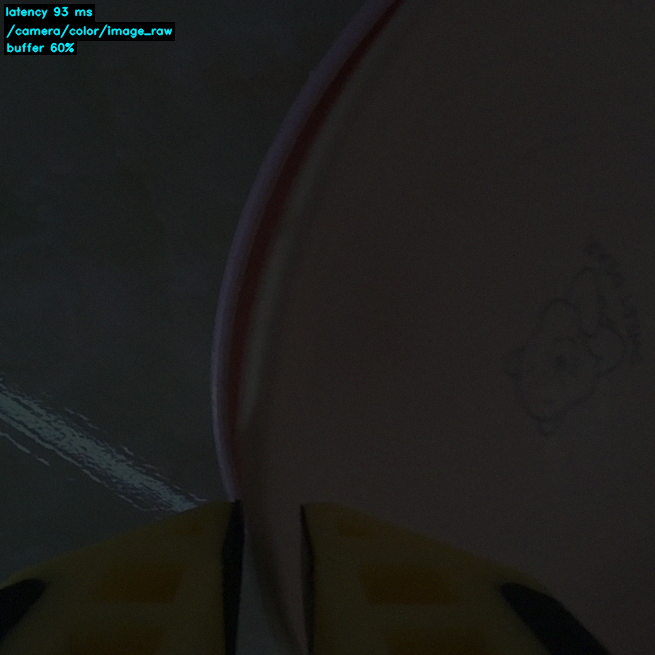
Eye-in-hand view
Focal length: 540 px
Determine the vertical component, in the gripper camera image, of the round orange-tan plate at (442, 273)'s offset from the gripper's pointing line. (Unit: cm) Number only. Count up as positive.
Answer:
2
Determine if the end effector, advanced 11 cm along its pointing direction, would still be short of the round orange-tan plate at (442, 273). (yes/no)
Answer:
No.
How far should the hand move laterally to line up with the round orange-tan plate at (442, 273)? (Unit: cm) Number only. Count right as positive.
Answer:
4
